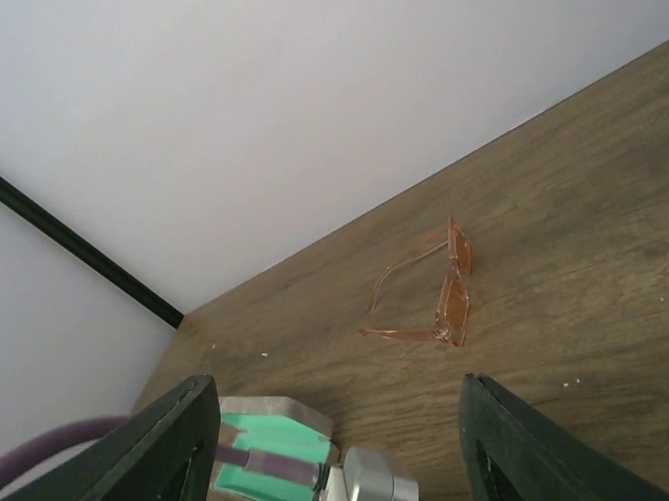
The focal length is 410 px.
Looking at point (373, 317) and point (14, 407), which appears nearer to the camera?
point (373, 317)

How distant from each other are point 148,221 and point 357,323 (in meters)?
0.546

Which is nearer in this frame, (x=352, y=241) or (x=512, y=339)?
(x=512, y=339)

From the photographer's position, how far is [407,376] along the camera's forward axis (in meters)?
0.394

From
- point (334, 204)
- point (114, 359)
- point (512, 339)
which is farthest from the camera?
point (114, 359)

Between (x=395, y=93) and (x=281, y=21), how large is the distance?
7.29 inches

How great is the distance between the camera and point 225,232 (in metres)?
0.820

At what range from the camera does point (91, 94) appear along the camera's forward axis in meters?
0.674

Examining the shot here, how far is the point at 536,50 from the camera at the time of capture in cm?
53.2

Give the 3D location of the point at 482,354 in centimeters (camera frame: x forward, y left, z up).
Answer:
(35.4, -12.8, -9.0)

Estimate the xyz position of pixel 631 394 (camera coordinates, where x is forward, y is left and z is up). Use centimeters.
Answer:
(26.0, -18.9, -9.2)

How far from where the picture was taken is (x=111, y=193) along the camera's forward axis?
80.4cm

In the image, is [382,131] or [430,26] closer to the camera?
[430,26]

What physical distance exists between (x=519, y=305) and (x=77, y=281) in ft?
2.886

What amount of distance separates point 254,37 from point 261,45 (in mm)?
14

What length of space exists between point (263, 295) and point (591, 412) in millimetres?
569

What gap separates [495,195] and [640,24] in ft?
0.891

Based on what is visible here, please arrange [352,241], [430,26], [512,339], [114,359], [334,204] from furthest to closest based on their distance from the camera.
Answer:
[114,359], [334,204], [352,241], [430,26], [512,339]

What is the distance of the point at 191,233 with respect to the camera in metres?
0.836

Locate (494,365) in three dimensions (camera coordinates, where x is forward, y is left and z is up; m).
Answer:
(0.340, -0.132, -0.095)

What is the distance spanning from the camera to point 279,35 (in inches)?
22.39

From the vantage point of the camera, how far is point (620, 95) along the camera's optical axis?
0.466 m

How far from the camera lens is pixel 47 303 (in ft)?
2.660
